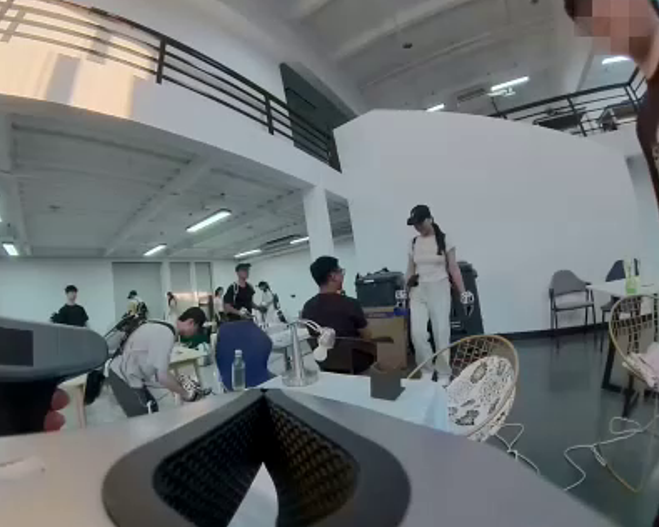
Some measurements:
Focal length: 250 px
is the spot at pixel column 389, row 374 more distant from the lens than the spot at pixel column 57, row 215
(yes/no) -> no
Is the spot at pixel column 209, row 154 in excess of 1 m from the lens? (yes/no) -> yes
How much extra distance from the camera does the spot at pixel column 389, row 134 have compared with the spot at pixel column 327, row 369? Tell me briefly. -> The spot at pixel column 389, row 134 is 1.78 m farther back.
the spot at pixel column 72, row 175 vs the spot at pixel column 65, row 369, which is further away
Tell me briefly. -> Probably the spot at pixel column 72, row 175.
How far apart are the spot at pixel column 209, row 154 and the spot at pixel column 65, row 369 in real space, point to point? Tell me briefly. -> I get 2.41 m.
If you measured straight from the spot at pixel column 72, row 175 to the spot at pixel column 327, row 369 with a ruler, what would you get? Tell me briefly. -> Best guess: 3.36 m.
